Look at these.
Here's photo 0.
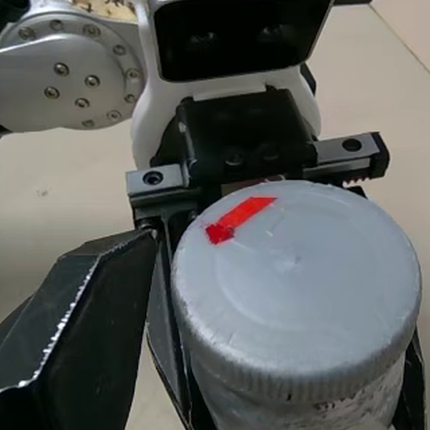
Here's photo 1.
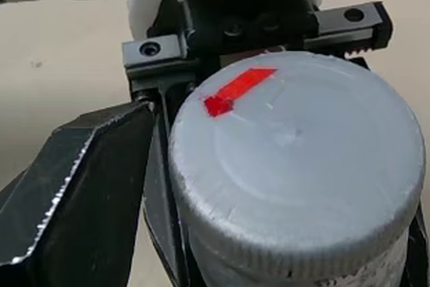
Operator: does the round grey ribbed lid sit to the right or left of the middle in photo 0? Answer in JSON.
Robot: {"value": "right"}
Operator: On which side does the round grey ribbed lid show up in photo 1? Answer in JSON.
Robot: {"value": "right"}
